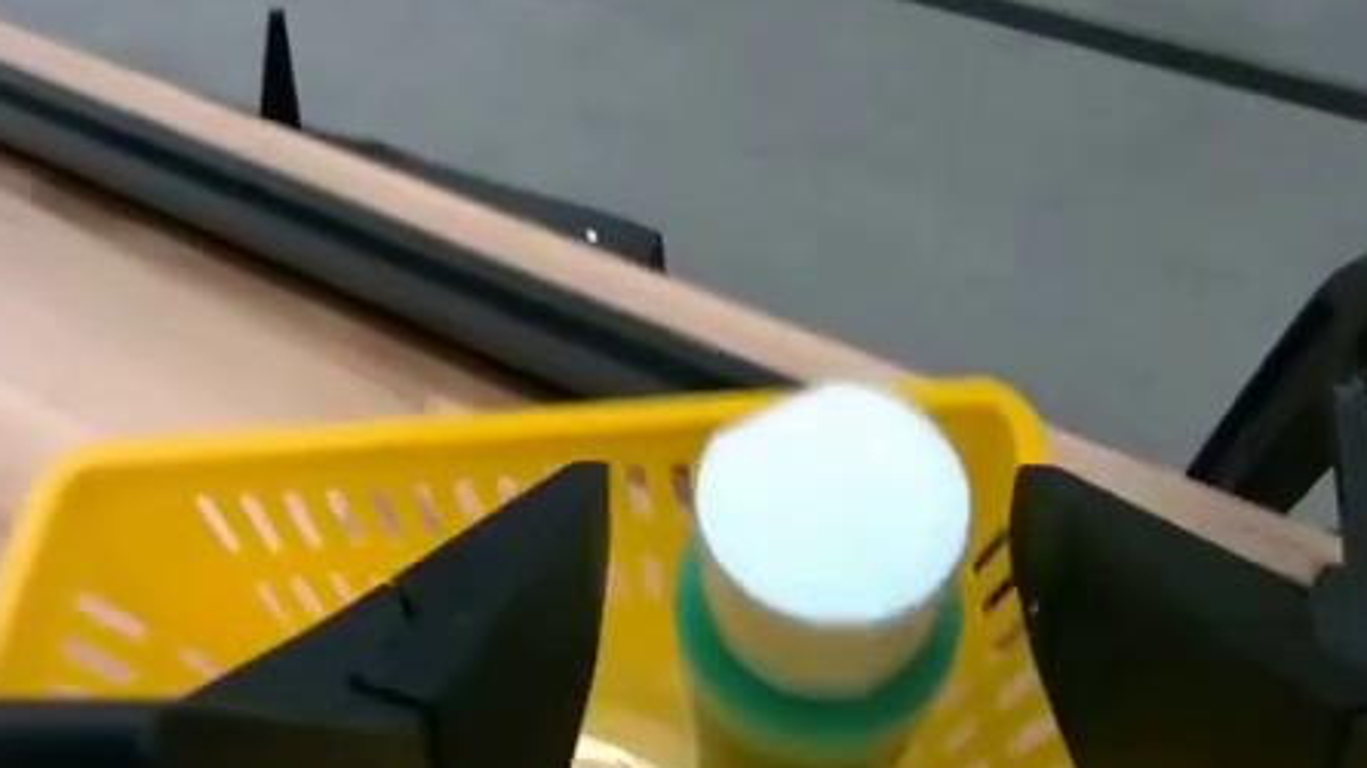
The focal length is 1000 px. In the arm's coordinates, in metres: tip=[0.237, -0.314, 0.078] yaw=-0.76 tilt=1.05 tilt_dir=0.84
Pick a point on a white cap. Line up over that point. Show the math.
White cap: pixel (818, 582)
Spot straight below the gripper: (816, 505)
Error right in the picture ≈ -0.001 m
Error up in the picture ≈ -0.013 m
Picture right, in the arm's axes = (cos(yaw), sin(yaw)) = (cos(-0.76), sin(-0.76)) = (0.725, -0.689)
Picture up, in the arm's axes = (-sin(yaw), cos(yaw)) = (0.689, 0.725)
Move = error right × picture right + error up × picture up = -0.001 × (0.725, -0.689) + (-0.013) × (0.689, 0.725) = (-0.010, -0.009) m
Goal = tip + move = (0.237, -0.314) + (-0.010, -0.009) = (0.227, -0.323) m
Distance to move = √((-0.010)² + (-0.009)²) = 0.013 m
Lined up before moving (within 0.02 m)? 0.013 < 0.02, so yes
